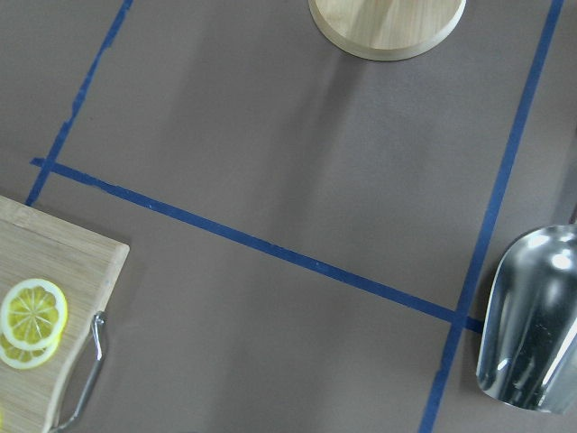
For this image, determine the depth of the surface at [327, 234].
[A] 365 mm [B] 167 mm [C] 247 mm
A
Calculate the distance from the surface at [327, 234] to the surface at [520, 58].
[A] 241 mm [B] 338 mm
A
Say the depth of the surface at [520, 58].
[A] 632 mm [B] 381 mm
B
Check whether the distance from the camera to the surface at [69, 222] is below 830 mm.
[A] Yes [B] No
A
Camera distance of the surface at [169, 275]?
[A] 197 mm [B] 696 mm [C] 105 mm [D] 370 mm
D
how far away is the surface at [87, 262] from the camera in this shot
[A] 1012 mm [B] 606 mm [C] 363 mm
C
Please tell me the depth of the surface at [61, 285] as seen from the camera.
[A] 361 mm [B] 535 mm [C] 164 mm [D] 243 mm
A
